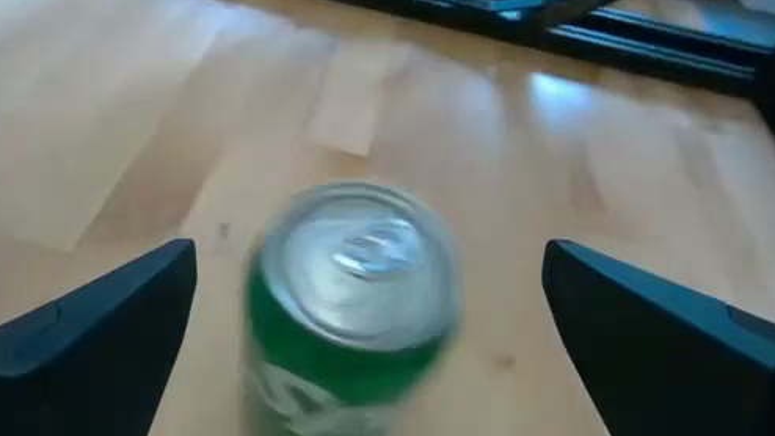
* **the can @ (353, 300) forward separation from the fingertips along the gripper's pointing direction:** 2 cm
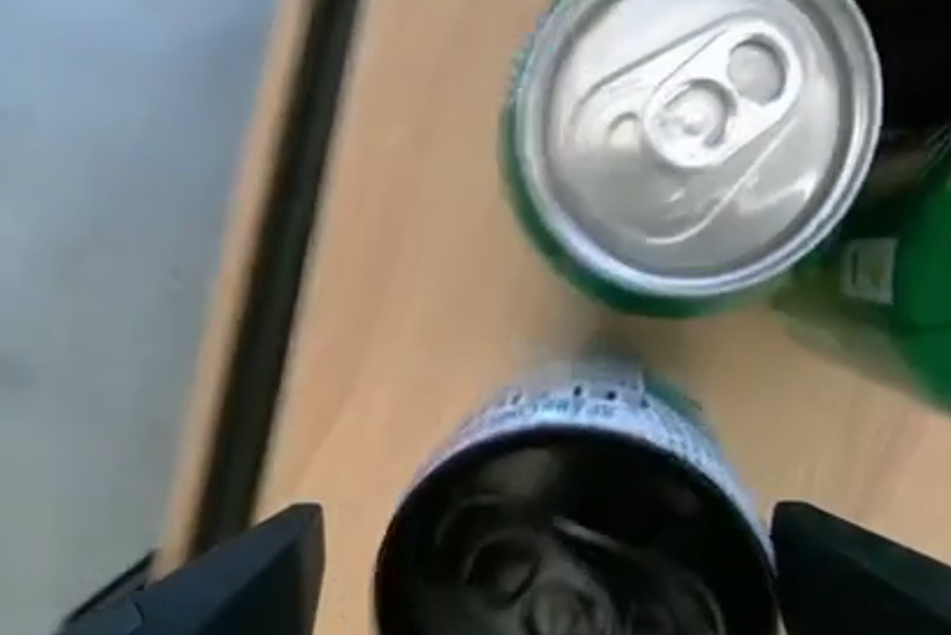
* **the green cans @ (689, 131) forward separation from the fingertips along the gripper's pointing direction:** 3 cm
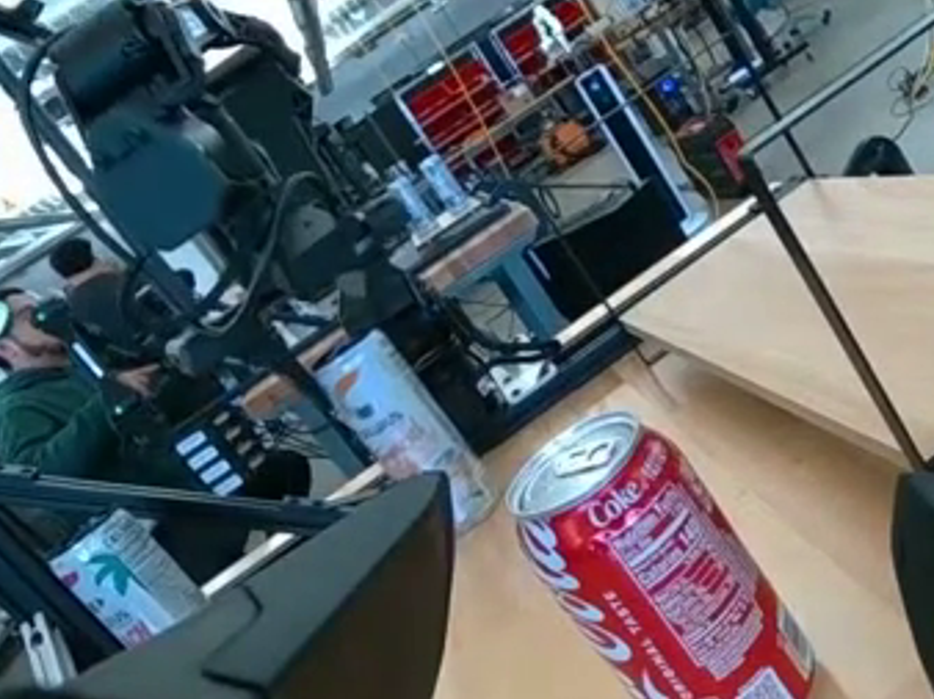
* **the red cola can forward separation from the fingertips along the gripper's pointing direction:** 15 cm
